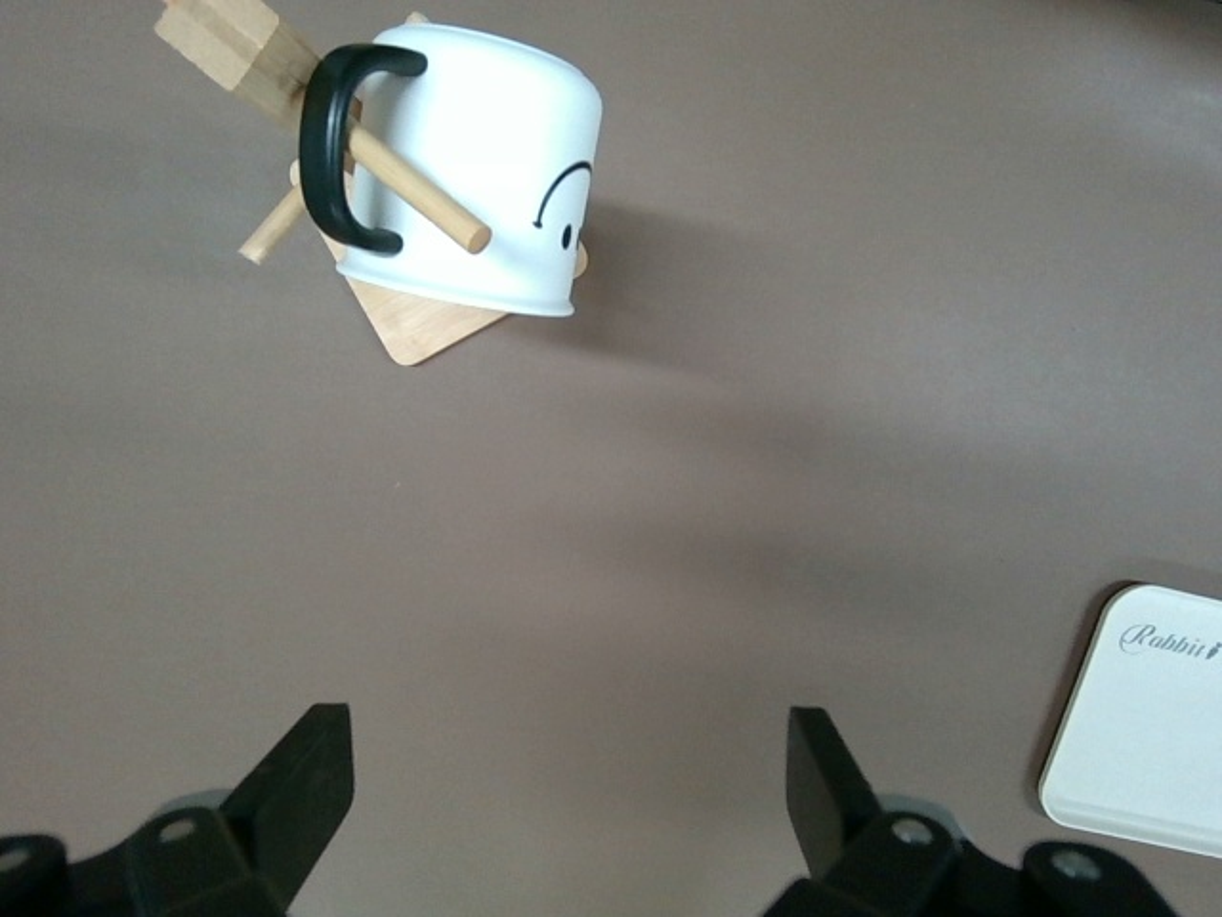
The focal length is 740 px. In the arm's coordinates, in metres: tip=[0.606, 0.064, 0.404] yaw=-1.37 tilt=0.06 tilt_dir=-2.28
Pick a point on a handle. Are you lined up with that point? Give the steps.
Handle: pixel (340, 71)
Going straight down, the gripper lands at: (583, 474)
Gap right in the image ≈ -0.065 m
Gap up in the image ≈ 0.170 m
Image right, in the arm's axes = (cos(yaw), sin(yaw)) = (cos(-1.37), sin(-1.37)) = (0.199, -0.980)
Image up, in the arm's axes = (-sin(yaw), cos(yaw)) = (0.980, 0.199)
Move = gap right × image right + gap up × image up = -0.065 × (0.199, -0.980) + 0.170 × (0.980, 0.199) = (0.154, 0.098) m
New position = tip + move = (0.606, 0.064) + (0.154, 0.098) = (0.760, 0.162) m
Length of the move = √(0.154² + 0.098²) = 0.183 m
Lined up (within 0.02 m)? 0.183 ≥ 0.02, so no
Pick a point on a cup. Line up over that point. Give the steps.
Cup: pixel (499, 119)
Going straight down, the gripper lands at: (583, 474)
Gap right in the image ≈ -0.021 m
Gap up in the image ≈ 0.161 m
Image right, in the arm's axes = (cos(yaw), sin(yaw)) = (cos(-1.37), sin(-1.37)) = (0.199, -0.980)
Image up, in the arm's axes = (-sin(yaw), cos(yaw)) = (0.980, 0.199)
Move = gap right × image right + gap up × image up = -0.021 × (0.199, -0.980) + 0.161 × (0.980, 0.199) = (0.154, 0.053) m
New position = tip + move = (0.606, 0.064) + (0.154, 0.053) = (0.760, 0.117) m
Length of the move = √(0.154² + 0.053²) = 0.163 m
Lined up before the move (within 0.02 m)? 0.163 ≥ 0.02, so no
